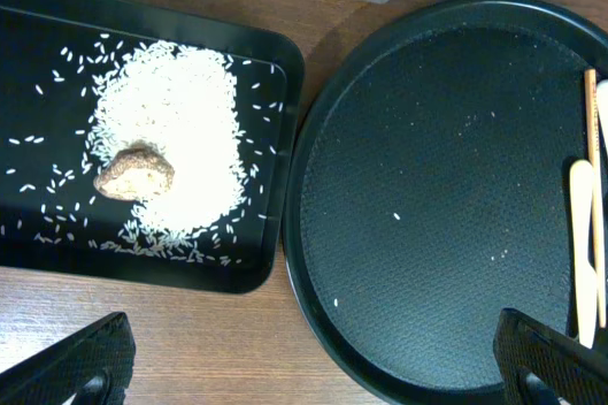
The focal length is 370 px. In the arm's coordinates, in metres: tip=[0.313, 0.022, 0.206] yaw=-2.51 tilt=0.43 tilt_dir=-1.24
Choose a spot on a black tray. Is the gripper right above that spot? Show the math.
Black tray: pixel (13, 29)
Spot straight below the gripper: (282, 230)
Offset right in the image ≈ -0.197 m
Offset up in the image ≈ 0.149 m
Image right, in the arm's axes = (cos(yaw), sin(yaw)) = (cos(-2.51), sin(-2.51)) = (-0.807, -0.590)
Image up, in the arm's axes = (-sin(yaw), cos(yaw)) = (0.590, -0.807)
Move = offset right × image right + offset up × image up = -0.197 × (-0.807, -0.590) + 0.149 × (0.590, -0.807) = (0.247, -0.004) m
Target = tip + move = (0.313, 0.022) + (0.247, -0.004) = (0.560, 0.018) m
Length of the move = √(0.247² + (-0.004)²) = 0.247 m
Lined up (within 0.02 m)? 0.247 ≥ 0.02, so no
